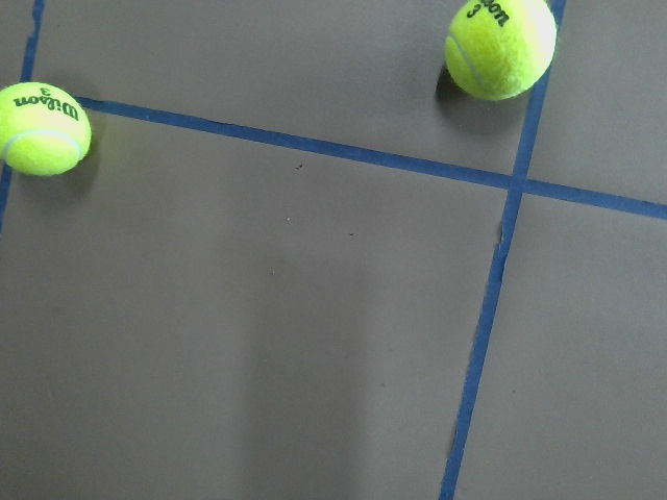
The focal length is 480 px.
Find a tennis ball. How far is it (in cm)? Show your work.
Location: (45, 125)
Opposite edges: (45, 83), (45, 175)
Size in the image = 175 − 83 = 92 px
Physical size ≈ 6.6 cm
Depth = focal length × physical size / size in the image = 480 × 6.6 / 92 = 34.4 cm
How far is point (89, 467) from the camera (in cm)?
39.6
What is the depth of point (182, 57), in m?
0.380
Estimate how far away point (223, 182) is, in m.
0.377
